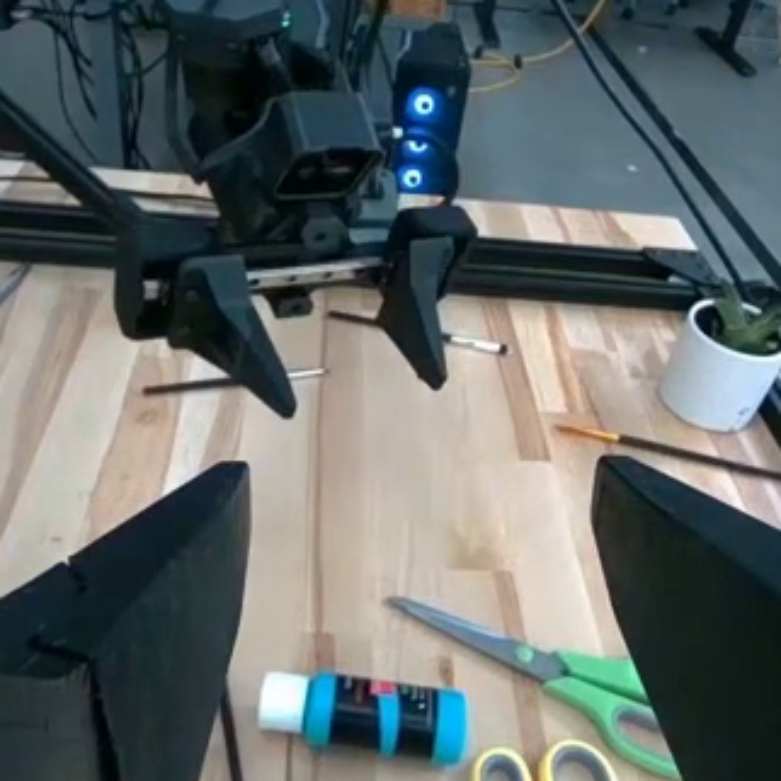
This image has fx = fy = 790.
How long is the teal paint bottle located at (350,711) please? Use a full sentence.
Based on the photo, the length of the teal paint bottle located at (350,711) is estimated at 99 mm.
